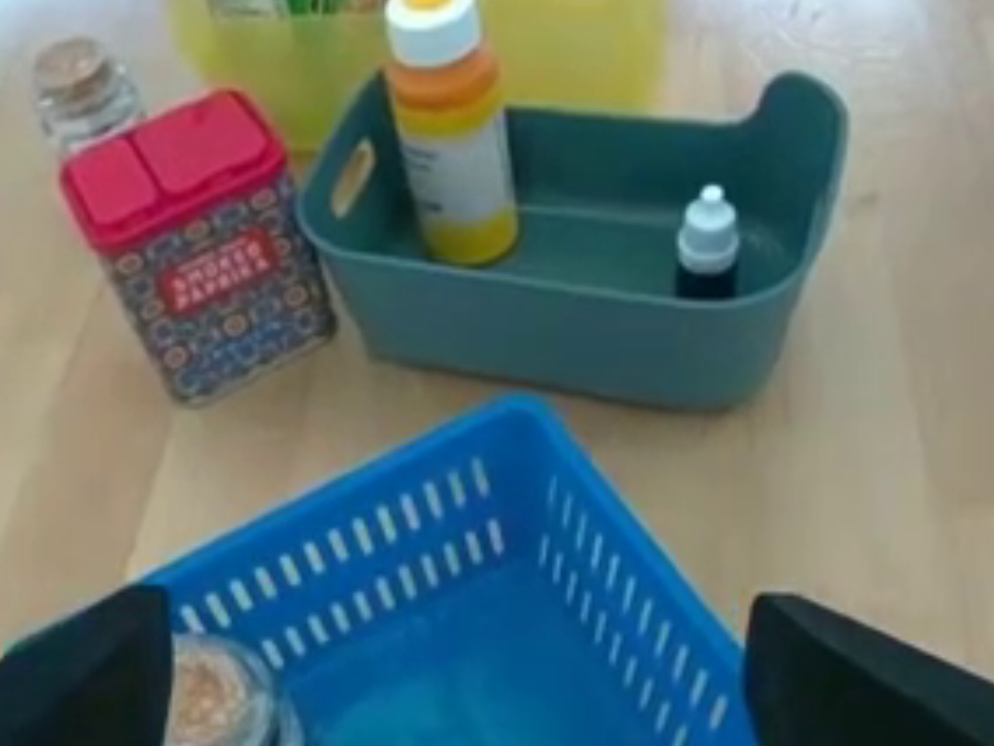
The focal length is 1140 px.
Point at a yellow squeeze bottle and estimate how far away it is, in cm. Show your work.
Location: (439, 99)
Opposite edges: (391, 98), (499, 84)
Apparent size = √((499 − 391)² + (98 − 84)²) = 109 px
Physical size ≈ 3.4 cm
Depth = focal length × physical size ÷ apparent size = 1140 × 3.4 ÷ 109 = 35.6 cm
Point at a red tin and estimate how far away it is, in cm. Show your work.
Location: (201, 243)
Opposite edges: (148, 117), (270, 362)
Apparent size = √((270 − 148)² + (362 − 117)²) = 274 px
Physical size ≈ 8.8 cm
Depth = focal length × physical size ÷ apparent size = 1140 × 8.8 ÷ 274 = 36.6 cm
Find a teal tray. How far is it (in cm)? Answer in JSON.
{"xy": [600, 218], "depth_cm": 40.1}
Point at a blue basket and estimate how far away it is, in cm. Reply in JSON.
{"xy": [425, 674], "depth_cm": 31.0}
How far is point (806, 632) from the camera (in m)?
0.10
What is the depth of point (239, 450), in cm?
37.6
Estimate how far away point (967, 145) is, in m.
0.39
